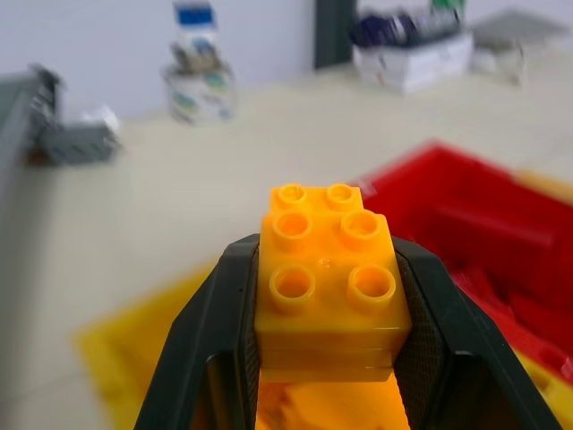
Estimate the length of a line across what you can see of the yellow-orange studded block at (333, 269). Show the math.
True size ≈ 5.0 cm
Opposite edges: (333, 185), (333, 380)
Size in the image = 380 - 185 = 195 px
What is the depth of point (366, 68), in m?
0.57
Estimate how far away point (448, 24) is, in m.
0.59
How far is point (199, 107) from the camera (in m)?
0.47
